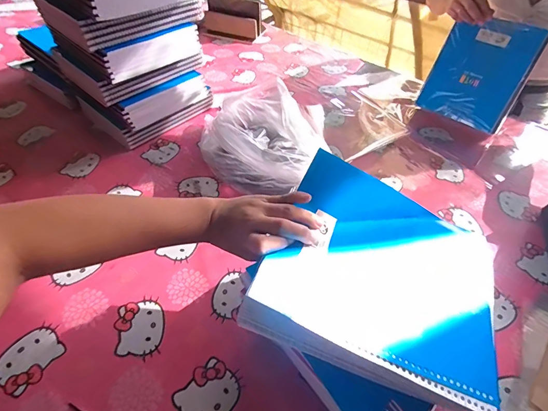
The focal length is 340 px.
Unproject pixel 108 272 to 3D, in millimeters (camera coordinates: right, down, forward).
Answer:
(-274, 111, 592)

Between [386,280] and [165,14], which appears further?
[165,14]

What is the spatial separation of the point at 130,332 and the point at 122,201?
0.277 m

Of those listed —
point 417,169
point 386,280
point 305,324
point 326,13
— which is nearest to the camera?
point 305,324

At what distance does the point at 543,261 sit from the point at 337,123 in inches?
21.26

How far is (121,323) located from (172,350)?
0.095m

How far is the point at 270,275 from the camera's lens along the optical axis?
13.22 inches

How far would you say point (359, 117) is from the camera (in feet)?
2.959

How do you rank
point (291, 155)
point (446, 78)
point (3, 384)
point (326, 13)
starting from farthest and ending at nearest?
point (326, 13) > point (446, 78) > point (291, 155) > point (3, 384)

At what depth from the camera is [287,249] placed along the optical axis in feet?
1.173

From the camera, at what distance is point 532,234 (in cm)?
64.4

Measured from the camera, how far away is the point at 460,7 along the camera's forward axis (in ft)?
2.547

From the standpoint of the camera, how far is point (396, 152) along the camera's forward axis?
797 mm

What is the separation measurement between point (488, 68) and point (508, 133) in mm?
211

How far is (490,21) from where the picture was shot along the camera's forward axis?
758 millimetres

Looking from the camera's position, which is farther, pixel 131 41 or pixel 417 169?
pixel 417 169

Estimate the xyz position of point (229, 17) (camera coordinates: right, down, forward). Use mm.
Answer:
(-163, -687, 1221)

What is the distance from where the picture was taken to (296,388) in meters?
0.461

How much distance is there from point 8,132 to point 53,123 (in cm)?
9.9

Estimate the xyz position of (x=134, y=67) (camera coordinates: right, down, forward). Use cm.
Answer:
(-27.7, -27.8, 68.7)

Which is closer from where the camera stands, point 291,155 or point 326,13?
point 291,155

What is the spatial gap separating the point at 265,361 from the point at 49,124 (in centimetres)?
75.4

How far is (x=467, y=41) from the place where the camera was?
79.2 centimetres
